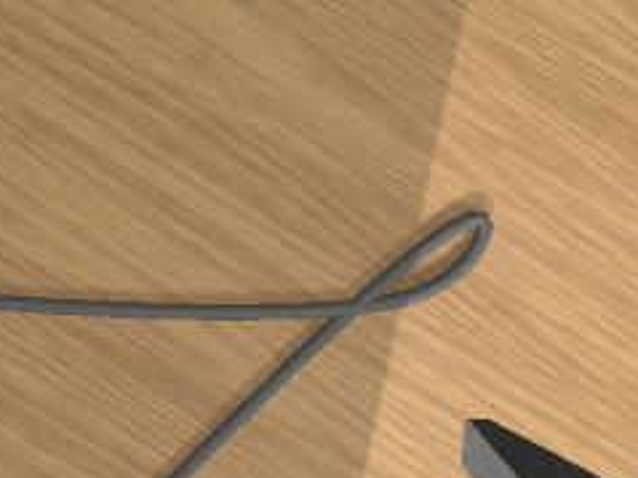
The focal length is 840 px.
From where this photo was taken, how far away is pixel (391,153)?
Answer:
9.6 inches.
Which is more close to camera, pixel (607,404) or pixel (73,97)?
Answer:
Pixel (73,97).
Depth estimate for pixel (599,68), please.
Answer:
9.9 inches.
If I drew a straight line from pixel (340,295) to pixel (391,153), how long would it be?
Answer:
1.7 inches.
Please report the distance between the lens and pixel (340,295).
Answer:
9.8 inches.
